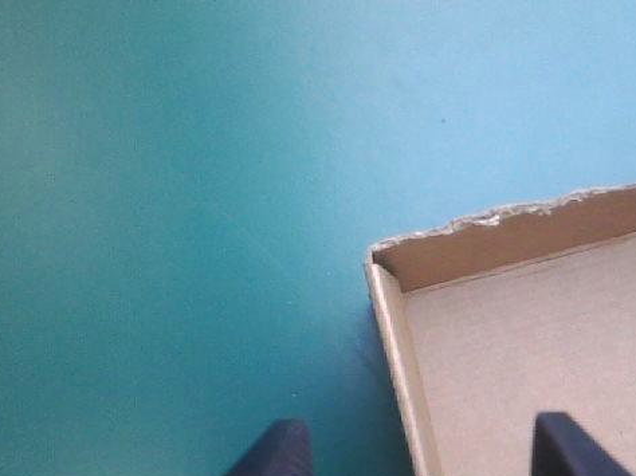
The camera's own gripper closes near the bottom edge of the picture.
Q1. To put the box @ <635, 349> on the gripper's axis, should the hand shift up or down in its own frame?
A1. Move the gripper down.

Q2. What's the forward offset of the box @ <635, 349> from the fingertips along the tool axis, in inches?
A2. The box @ <635, 349> is 7 inches ahead.

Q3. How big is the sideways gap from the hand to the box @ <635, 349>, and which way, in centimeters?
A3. I'd say 10 centimeters to the right.

